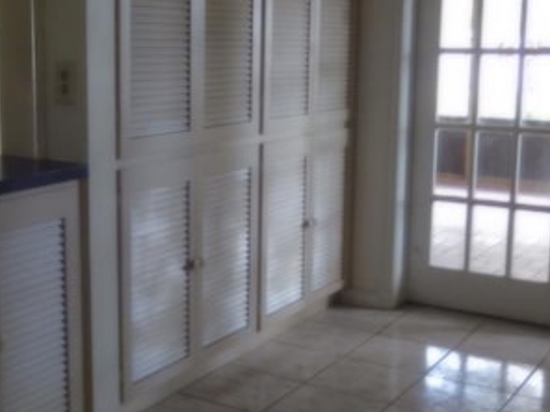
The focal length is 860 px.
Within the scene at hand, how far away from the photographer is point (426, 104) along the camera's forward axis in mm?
4022

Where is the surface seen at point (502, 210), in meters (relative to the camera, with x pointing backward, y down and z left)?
(-3.94, 0.02, -1.01)

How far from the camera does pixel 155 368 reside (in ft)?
9.46

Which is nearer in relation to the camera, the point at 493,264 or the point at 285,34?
the point at 285,34

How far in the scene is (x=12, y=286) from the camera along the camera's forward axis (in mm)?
2276

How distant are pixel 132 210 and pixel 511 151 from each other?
1.93m

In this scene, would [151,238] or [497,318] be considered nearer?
[151,238]

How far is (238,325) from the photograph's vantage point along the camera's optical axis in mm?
3332

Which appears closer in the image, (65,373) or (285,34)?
(65,373)

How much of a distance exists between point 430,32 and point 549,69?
1.80 ft

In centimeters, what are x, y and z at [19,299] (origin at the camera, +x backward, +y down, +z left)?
(-231, 26, 70)

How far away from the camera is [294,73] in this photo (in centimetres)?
350

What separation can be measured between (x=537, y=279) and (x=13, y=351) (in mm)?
2466

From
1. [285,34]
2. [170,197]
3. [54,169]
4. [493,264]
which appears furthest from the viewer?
[493,264]

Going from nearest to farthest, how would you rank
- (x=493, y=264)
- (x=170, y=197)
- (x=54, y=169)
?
(x=54, y=169) < (x=170, y=197) < (x=493, y=264)

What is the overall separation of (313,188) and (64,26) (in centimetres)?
159

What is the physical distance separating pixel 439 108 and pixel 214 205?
4.62ft

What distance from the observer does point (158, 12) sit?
8.77ft

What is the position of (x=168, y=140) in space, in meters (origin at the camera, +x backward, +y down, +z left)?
(-2.78, -0.22, 0.35)

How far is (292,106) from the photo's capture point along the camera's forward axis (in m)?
3.52

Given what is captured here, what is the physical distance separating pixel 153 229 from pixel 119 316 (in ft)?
1.00

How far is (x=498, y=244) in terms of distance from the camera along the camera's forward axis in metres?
3.98

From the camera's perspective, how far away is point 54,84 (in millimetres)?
2483
